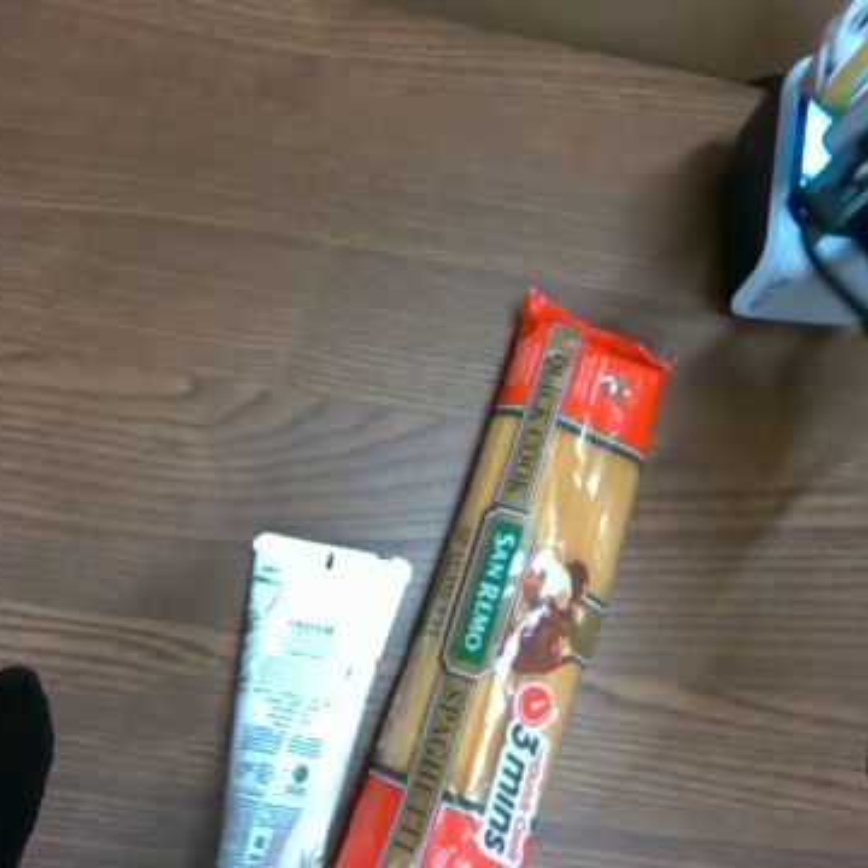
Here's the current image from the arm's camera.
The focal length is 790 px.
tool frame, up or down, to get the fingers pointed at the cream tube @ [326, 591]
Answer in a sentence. To aim directly at the cream tube @ [326, 591], the end effector must shift, in its own frame, down.
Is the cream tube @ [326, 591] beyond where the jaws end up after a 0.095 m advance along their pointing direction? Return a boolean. true
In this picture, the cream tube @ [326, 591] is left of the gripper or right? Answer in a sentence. For alignment with the cream tube @ [326, 591], the direction of travel is left.
